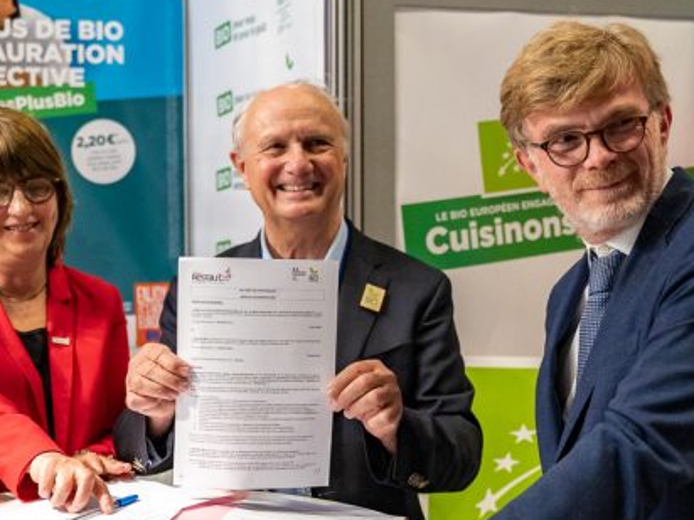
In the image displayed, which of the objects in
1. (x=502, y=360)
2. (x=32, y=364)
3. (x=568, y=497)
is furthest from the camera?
(x=502, y=360)

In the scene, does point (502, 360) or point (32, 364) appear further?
point (502, 360)

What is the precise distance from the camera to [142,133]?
3.62m

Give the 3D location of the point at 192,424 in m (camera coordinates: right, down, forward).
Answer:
(-0.22, 0.23, 1.71)

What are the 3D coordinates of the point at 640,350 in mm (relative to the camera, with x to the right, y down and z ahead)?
(358, 113, 1550)

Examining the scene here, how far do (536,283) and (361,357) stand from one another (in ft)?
3.37

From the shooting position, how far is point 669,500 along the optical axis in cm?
156

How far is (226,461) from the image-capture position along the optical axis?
67.0 inches

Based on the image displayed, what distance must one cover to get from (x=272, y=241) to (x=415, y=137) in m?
0.77

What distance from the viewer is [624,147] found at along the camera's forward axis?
65.1 inches

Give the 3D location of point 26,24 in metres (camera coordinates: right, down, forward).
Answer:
(-0.92, -0.67, 3.47)

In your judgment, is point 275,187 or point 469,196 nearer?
point 275,187

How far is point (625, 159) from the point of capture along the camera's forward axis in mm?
1646

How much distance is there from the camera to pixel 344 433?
201 cm

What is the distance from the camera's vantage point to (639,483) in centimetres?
145

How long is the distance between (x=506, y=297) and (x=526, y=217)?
19 cm

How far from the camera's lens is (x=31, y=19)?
3.48 metres

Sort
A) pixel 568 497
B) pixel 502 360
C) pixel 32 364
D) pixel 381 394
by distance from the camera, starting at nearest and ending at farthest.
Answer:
1. pixel 568 497
2. pixel 381 394
3. pixel 32 364
4. pixel 502 360

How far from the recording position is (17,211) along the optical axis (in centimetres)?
213

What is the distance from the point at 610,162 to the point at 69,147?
7.25 ft

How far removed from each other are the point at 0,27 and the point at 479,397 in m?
1.75

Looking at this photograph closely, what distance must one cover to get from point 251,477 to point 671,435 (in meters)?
0.57

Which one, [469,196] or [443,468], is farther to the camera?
[469,196]
